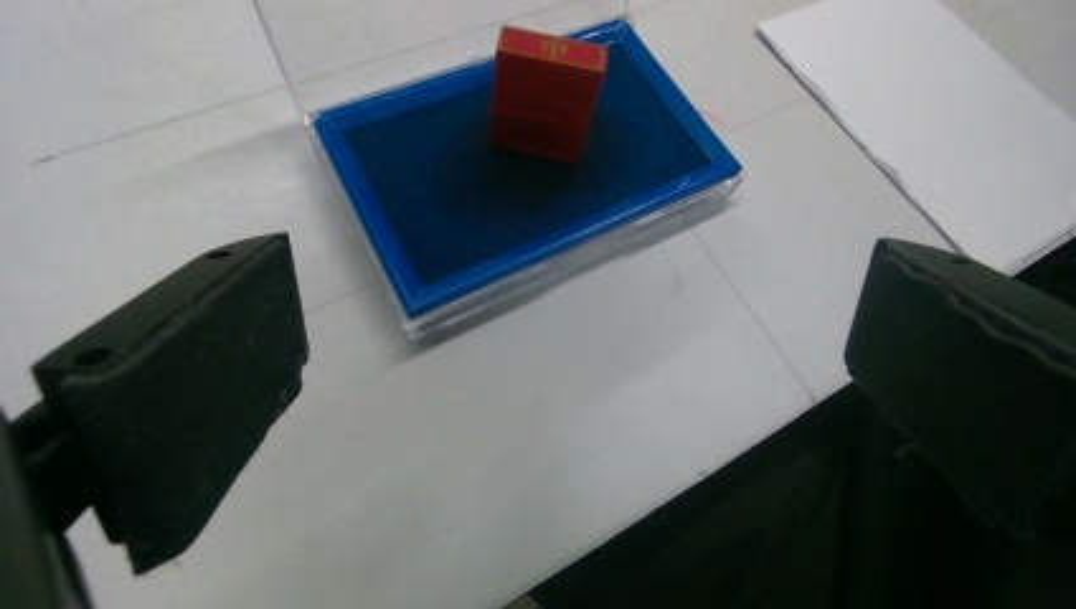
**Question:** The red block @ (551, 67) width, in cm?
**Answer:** about 3.1 cm

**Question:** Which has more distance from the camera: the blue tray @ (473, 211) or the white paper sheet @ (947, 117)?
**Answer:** the white paper sheet

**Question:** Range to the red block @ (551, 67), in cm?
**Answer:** about 15.9 cm

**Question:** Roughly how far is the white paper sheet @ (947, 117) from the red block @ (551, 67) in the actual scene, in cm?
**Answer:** about 20.4 cm

